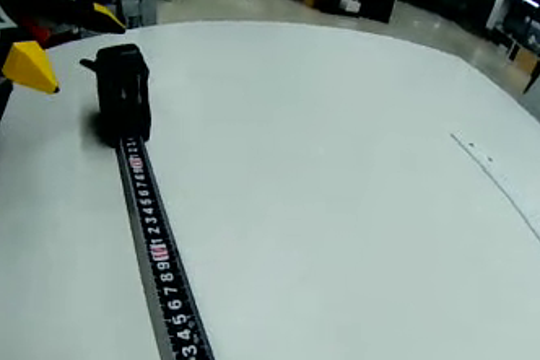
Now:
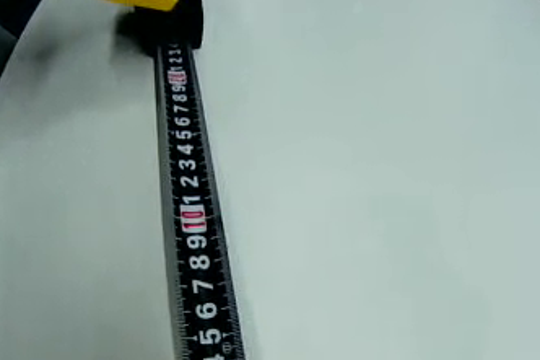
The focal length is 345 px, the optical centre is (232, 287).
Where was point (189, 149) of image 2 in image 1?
[150, 210]
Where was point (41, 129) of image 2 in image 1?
[33, 198]
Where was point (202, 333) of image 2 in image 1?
[173, 317]
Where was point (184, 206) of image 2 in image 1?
[152, 245]
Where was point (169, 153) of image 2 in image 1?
[138, 213]
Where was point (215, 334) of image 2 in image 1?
[182, 317]
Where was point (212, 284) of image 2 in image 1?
[176, 288]
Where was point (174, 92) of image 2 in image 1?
[135, 173]
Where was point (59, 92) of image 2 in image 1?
[43, 171]
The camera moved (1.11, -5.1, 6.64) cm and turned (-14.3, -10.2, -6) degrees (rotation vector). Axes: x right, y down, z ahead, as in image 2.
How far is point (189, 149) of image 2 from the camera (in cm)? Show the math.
Match in image 1: (150, 210)
Lens distortion: too large to triangulate
Depth ≈ 15.7 cm
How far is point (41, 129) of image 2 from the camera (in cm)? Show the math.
Match in image 1: (33, 198)
Lens distortion: too large to triangulate
Depth ≈ 18.1 cm
